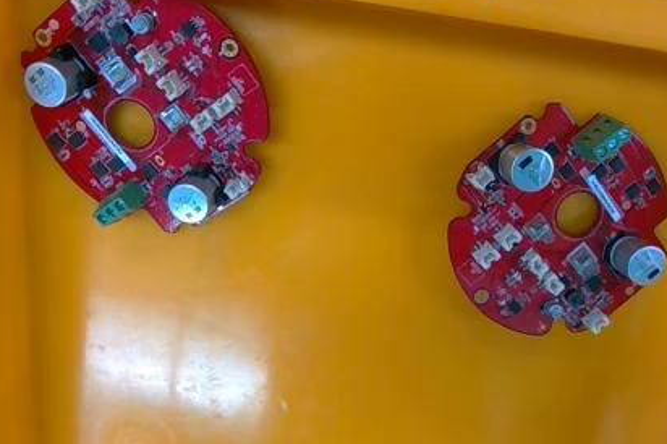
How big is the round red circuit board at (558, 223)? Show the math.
True size ~ 9.0 cm
Opposite edges: (477, 305), (640, 142)
Size in pixels = sqrt((640 - 477)**2 + (305 - 142)**2) = 231 px
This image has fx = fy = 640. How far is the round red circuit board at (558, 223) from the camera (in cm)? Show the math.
Distance from the camera = focal length * true size / size in pixels = 640 * 9.0 / 231 = 24.9 cm
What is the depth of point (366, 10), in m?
0.230
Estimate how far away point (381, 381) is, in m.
0.289
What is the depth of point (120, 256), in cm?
26.6
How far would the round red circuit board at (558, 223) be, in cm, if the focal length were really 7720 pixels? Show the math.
Distance from the camera = focal length * true size / size in pixels = 7720 * 9.0 / 231 = 300.8 cm
